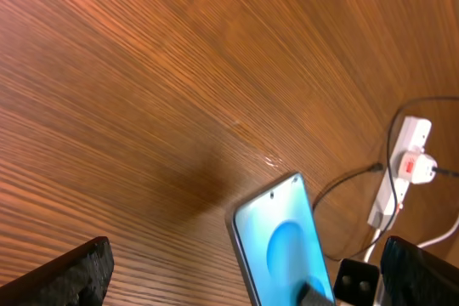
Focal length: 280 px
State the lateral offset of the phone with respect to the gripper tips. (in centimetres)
right by 1.7 cm
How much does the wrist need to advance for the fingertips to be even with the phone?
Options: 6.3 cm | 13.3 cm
6.3 cm
